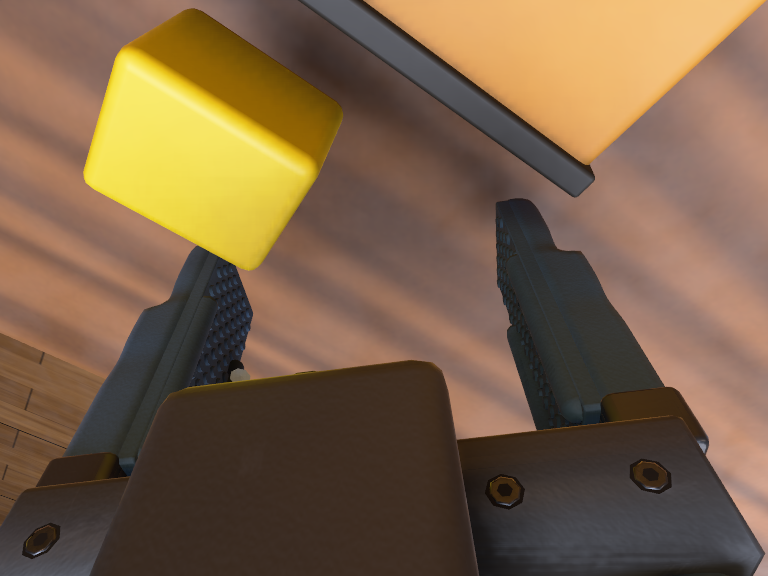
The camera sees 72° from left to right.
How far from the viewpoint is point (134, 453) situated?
9.3cm

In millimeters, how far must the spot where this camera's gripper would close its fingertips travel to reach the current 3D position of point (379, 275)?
39

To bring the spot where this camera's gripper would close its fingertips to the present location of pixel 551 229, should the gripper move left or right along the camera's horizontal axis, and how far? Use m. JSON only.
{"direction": "right", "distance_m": 0.061}

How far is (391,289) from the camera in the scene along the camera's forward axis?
200 mm

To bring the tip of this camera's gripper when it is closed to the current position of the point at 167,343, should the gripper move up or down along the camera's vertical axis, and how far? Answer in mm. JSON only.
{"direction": "down", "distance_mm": 20}

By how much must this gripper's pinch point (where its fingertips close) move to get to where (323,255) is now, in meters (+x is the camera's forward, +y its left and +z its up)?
(0.035, 0.017, 0.004)

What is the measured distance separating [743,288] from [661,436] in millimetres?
146

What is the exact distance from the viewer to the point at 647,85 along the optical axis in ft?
0.313

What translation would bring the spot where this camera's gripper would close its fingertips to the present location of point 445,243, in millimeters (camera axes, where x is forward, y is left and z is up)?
(27, -27, 7)

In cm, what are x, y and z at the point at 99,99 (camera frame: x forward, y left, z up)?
(16.4, 8.8, 5.9)

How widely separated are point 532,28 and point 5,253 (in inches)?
8.38

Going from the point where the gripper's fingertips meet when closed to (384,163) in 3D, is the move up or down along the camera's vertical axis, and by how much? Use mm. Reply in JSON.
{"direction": "up", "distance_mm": 31}

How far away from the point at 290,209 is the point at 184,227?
0.021 meters

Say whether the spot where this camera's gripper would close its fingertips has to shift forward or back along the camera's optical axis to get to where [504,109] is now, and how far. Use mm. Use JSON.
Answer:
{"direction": "back", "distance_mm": 58}

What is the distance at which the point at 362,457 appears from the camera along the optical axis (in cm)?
4.7

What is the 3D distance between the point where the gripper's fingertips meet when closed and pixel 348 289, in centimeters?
4.6

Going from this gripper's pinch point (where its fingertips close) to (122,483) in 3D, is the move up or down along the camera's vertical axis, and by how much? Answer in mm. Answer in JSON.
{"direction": "down", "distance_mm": 36}

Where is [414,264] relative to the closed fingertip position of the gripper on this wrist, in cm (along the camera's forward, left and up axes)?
(3.4, -1.6, 0.0)

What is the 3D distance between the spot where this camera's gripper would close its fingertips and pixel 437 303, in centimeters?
5.3

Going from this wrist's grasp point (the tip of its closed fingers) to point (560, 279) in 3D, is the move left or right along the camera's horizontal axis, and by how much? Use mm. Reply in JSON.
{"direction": "right", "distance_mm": 43}
